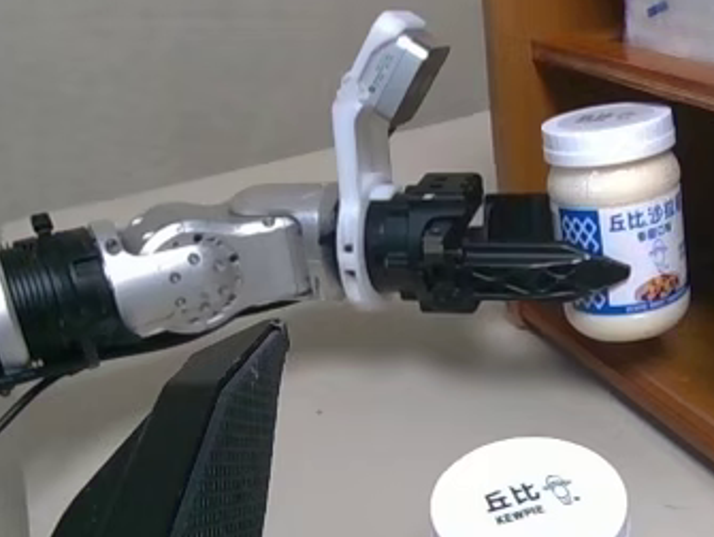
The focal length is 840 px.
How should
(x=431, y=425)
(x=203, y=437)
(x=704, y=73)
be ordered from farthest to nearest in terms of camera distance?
1. (x=431, y=425)
2. (x=704, y=73)
3. (x=203, y=437)

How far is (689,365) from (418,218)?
14.6cm

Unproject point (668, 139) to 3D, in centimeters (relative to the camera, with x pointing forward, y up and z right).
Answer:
(33.7, 5.3, 12.9)

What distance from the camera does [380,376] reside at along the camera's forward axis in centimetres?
45.4

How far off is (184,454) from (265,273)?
0.31m

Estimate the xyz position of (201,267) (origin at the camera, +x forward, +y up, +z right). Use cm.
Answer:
(37.8, 0.0, -6.6)

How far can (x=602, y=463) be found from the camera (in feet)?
0.77

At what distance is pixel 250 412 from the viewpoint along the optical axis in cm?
9.7

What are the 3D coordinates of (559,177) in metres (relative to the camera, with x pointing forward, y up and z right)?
(0.350, 0.038, 0.086)

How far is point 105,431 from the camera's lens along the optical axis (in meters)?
0.45

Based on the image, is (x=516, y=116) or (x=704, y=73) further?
(x=516, y=116)

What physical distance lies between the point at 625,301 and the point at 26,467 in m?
0.30

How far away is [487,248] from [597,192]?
52 mm

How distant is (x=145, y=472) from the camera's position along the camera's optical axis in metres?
0.08

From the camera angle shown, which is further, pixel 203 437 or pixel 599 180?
pixel 599 180

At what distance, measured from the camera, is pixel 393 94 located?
0.36 metres

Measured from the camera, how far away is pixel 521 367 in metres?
0.44

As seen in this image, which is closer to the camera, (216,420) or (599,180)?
(216,420)

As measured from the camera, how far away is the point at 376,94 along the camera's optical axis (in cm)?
35.9

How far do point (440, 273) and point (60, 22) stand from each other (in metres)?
0.79

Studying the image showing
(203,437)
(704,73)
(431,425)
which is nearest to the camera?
(203,437)

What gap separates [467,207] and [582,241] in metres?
0.05

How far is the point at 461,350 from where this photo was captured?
46.1 cm
